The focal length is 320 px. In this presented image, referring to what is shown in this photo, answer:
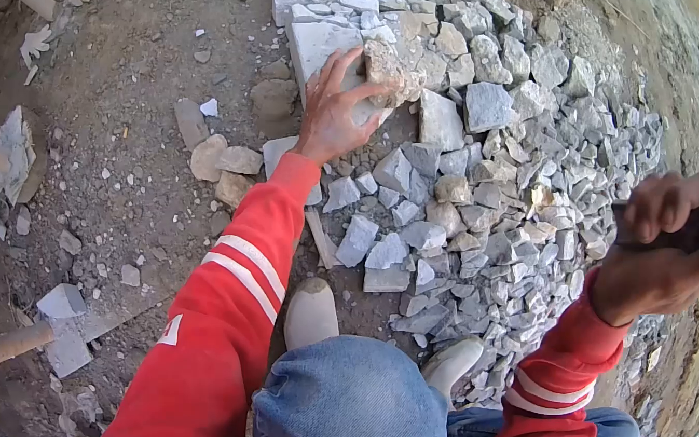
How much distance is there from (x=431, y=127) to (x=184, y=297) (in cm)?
55.6

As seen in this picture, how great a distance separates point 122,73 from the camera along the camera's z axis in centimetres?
58.1

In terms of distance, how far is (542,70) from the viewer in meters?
0.652

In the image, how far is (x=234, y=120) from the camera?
631 mm

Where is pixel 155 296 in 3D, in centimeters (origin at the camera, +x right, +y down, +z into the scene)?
(-44.9, 18.9, 62.7)

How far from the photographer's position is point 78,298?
23.60 inches

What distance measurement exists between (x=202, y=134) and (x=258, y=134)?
0.392ft

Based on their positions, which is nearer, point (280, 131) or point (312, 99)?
point (312, 99)

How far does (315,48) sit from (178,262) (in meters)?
0.531

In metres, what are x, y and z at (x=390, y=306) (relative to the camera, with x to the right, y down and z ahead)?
(0.086, 0.187, 0.656)

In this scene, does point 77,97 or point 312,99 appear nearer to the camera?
point 312,99

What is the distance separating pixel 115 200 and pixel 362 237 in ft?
1.903

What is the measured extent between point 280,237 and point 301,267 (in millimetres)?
282

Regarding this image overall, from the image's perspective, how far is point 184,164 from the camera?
0.628 m

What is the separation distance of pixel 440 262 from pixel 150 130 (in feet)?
2.325

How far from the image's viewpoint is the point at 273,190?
1.309ft

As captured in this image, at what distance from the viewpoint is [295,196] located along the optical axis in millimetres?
413

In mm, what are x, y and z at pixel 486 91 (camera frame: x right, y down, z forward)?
(299, -271, 608)

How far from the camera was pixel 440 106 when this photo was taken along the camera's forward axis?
25.27 inches

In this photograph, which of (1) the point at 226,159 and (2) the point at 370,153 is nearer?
(1) the point at 226,159

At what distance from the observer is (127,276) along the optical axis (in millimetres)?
584
